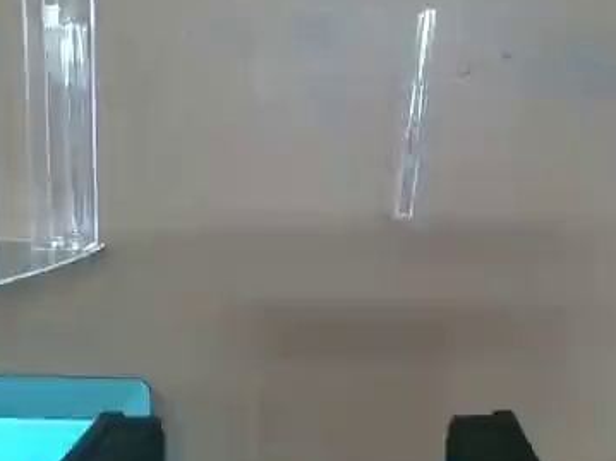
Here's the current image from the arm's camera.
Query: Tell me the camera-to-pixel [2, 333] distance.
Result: 61.0cm
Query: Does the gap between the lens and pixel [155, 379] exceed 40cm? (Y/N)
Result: Y
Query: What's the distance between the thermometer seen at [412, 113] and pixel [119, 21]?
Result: 25.3cm
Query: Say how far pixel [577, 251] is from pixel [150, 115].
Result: 38.3cm
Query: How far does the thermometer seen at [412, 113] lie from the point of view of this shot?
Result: 55.0cm
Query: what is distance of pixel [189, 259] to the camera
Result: 58.5cm
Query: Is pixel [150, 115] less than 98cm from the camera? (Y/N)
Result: Y
